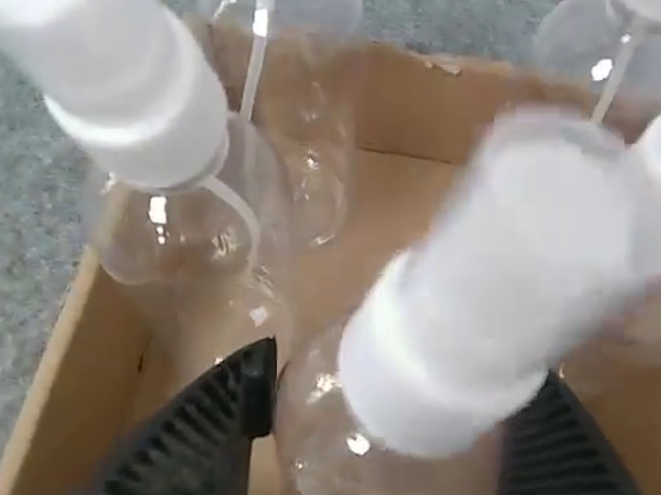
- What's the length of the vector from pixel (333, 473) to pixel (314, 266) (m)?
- 0.125 m
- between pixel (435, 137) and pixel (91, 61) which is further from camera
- pixel (435, 137)
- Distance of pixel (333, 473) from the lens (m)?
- 0.104 m
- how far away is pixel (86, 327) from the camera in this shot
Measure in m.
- 0.159 m
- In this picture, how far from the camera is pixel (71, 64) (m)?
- 0.076 m
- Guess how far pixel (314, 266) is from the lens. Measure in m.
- 0.224 m
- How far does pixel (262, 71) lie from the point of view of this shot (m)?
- 0.160 m
